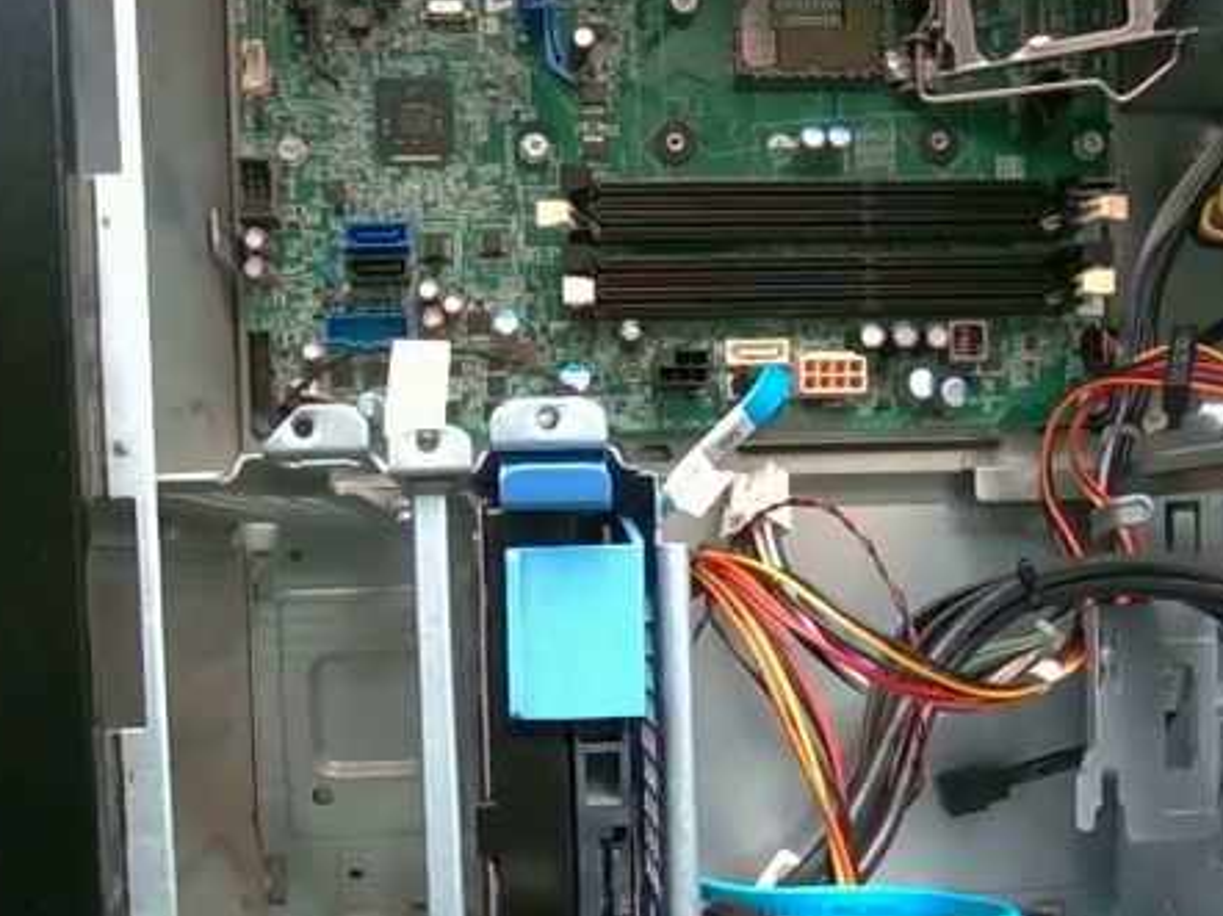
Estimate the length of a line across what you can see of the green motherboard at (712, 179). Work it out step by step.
Actual size ~ 22.8 cm
Edge pixels: (242, 179), (1083, 179)
Size in pixels = 1083 - 242 = 841 px
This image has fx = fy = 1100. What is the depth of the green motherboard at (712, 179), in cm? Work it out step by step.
Distance = focal length * actual size / size in pixels = 1100 * 22.8 / 841 = 29.8 cm
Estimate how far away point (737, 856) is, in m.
0.33
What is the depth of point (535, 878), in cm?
17.0
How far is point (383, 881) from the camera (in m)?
0.32
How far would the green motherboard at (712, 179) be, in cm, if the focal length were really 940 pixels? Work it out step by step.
Distance = focal length * actual size / size in pixels = 940 * 22.8 / 841 = 25.5 cm
